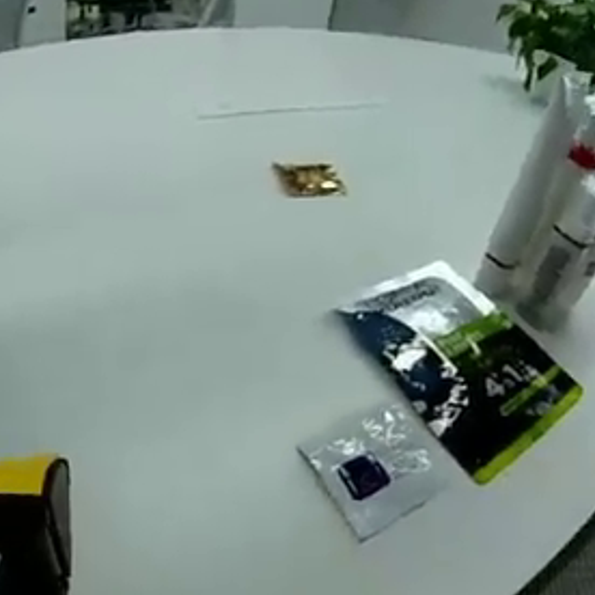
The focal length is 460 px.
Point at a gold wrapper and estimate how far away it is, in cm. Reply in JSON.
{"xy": [309, 180], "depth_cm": 45.9}
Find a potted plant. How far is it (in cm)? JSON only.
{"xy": [578, 31], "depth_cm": 82.9}
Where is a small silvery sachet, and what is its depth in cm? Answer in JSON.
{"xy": [371, 473], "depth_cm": 22.3}
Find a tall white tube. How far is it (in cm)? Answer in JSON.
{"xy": [529, 188], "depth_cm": 30.1}
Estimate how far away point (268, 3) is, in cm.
272.5
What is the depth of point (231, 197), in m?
0.41
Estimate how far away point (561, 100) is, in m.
0.25
